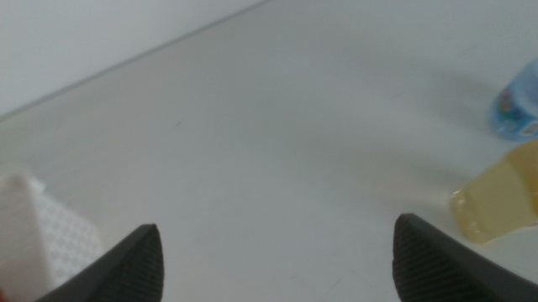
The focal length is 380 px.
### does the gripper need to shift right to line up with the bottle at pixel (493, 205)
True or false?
true

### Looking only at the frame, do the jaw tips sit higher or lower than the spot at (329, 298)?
higher

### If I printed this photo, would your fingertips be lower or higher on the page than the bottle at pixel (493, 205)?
lower

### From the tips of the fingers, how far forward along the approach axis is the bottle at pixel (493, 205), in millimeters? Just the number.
223

